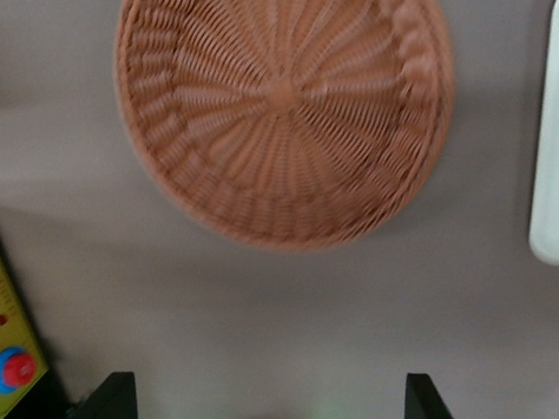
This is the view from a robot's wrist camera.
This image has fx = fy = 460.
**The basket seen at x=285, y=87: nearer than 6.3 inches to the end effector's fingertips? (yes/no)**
No

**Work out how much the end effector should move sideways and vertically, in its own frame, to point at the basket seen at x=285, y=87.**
Left: 0.3 inches; up: 5.6 inches

